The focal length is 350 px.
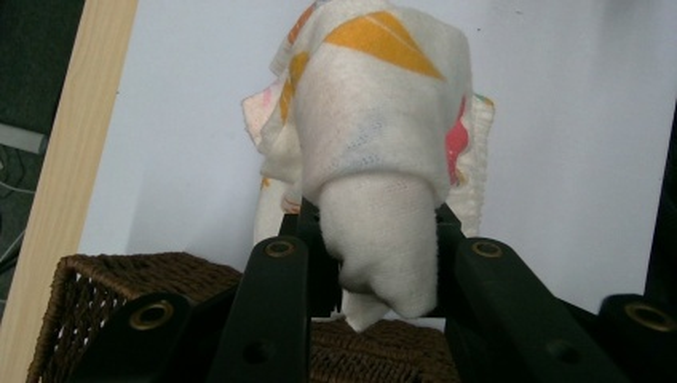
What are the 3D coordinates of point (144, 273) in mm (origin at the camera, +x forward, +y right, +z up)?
(241, -136, -57)

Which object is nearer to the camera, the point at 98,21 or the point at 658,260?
the point at 658,260

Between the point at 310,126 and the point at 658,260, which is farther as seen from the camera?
the point at 658,260

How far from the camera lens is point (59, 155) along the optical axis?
1.280ft

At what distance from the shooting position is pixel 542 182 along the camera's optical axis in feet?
0.890

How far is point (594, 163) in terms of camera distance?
0.265m

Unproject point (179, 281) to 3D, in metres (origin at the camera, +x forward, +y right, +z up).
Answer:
(0.245, -0.113, -0.064)

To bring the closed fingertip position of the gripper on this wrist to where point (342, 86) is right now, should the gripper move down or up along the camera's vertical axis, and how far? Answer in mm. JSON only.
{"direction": "up", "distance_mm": 26}

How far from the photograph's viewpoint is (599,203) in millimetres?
262

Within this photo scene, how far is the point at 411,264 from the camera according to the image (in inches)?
2.95

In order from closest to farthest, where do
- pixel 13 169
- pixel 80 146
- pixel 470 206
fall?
pixel 470 206 < pixel 80 146 < pixel 13 169

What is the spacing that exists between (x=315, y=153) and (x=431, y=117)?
29 millimetres

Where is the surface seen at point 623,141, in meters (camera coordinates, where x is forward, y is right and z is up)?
(0.263, 0.218, 0.039)

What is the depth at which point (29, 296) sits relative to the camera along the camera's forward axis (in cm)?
38.0

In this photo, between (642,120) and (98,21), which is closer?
(642,120)

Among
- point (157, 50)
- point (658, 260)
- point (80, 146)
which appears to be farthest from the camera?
point (80, 146)

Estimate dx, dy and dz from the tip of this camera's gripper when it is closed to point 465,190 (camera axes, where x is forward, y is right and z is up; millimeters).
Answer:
(35, 44, 2)

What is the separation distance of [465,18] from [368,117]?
276 mm

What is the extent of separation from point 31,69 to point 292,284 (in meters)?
1.744

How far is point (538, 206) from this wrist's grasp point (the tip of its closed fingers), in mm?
217

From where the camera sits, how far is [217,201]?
12.82 inches

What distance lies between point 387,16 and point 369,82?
18mm

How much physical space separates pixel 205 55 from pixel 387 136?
0.327m

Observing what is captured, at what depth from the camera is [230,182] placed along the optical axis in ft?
1.065

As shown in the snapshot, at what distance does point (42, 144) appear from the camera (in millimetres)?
1212

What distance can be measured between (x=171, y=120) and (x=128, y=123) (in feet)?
0.164

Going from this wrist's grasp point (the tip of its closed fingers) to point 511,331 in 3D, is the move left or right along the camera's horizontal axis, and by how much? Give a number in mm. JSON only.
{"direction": "right", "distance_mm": 17}
